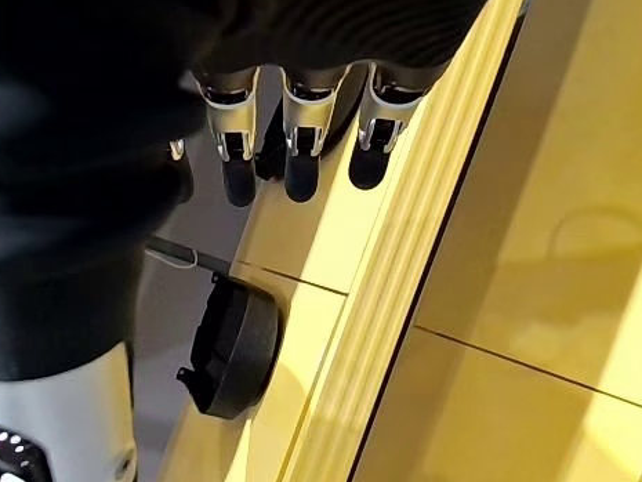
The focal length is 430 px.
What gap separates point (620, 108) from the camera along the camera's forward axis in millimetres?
503

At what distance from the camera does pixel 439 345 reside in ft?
1.95

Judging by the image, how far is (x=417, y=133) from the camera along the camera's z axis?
0.28 m

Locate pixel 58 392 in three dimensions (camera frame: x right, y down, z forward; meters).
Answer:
(-0.042, 0.024, 0.065)

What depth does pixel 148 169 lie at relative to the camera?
0.06 m

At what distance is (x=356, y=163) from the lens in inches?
6.48

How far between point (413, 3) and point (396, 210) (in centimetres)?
20.4

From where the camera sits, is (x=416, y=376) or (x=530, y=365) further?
(x=416, y=376)

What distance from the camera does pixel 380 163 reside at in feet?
0.53

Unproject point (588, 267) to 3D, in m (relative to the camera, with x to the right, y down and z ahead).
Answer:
(0.277, 0.029, 0.484)

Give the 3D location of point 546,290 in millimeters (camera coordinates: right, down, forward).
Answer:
(248, 57, 509)

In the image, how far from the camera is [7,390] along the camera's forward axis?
0.06 meters

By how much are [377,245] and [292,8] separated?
8.40 inches

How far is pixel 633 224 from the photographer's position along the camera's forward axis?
0.46 m

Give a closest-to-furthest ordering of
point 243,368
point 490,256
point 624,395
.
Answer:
point 243,368 → point 624,395 → point 490,256

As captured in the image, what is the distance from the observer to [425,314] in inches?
24.71

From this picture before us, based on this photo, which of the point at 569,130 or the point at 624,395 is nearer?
the point at 624,395

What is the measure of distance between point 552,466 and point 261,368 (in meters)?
0.33

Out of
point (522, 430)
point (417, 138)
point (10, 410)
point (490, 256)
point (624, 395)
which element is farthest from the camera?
point (490, 256)

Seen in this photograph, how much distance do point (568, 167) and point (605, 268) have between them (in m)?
0.12

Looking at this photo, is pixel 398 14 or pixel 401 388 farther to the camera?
pixel 401 388

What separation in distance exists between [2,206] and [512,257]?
0.57 m

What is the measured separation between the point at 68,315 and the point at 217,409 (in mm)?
330
